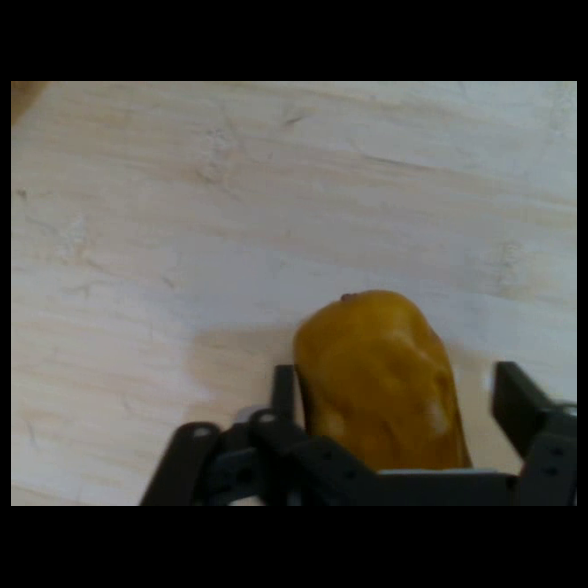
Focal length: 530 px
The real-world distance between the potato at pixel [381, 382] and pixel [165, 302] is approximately 11 cm.
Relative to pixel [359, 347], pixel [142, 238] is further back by 6 cm.
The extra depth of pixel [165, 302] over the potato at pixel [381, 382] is 6 cm.
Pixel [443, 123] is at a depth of 23 cm.
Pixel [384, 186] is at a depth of 23 cm.
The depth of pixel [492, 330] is 22 cm.
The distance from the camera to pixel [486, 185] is 23 cm.
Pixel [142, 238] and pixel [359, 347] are 11 cm apart.
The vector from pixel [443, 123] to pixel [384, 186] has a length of 4 cm.
